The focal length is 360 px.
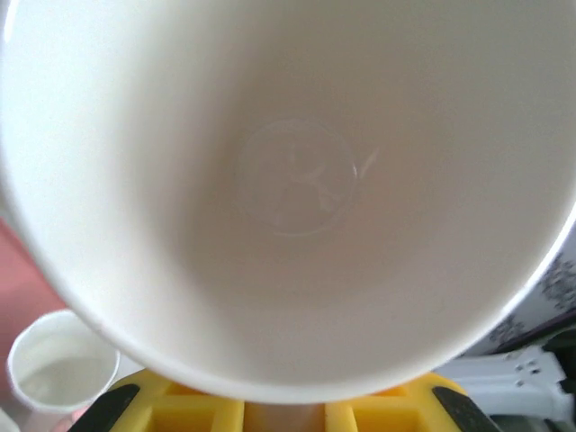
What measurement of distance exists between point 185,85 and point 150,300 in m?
0.058

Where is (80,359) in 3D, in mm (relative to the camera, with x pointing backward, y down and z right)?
(-331, 133, -190)

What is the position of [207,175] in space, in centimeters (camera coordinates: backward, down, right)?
(-10.7, -1.3, -2.3)

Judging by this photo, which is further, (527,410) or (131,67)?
(527,410)

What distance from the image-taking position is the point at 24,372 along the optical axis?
0.940 feet

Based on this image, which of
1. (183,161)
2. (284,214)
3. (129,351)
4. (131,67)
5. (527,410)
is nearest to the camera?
(129,351)

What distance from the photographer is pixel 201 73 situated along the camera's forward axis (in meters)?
0.092

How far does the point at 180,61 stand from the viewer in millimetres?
84

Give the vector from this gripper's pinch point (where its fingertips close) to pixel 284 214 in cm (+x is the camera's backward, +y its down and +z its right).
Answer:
(-4.2, -3.6, 0.0)

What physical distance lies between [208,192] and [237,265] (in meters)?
0.031

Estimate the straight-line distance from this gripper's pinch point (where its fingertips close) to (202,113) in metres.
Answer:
0.068

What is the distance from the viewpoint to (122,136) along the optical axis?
0.239ft

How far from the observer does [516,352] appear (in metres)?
0.416

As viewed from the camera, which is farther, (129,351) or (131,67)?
(131,67)

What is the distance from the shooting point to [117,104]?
0.071 metres

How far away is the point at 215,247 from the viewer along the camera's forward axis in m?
0.088

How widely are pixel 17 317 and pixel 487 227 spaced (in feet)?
1.546

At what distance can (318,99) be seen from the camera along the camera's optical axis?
0.376ft

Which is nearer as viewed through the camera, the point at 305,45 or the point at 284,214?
the point at 305,45

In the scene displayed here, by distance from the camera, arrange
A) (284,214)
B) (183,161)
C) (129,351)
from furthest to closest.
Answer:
(284,214) → (183,161) → (129,351)

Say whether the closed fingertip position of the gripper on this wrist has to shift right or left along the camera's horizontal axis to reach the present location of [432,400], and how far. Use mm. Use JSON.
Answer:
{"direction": "right", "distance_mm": 25}

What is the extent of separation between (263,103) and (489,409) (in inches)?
17.55

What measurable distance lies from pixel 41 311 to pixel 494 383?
1.705 ft

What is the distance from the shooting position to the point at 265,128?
0.443ft

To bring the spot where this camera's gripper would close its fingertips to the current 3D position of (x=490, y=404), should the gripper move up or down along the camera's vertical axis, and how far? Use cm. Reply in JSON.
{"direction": "down", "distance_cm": 17.4}

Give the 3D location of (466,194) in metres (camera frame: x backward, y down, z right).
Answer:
(-0.065, -0.004, 0.034)

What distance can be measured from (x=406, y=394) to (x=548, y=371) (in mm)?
443
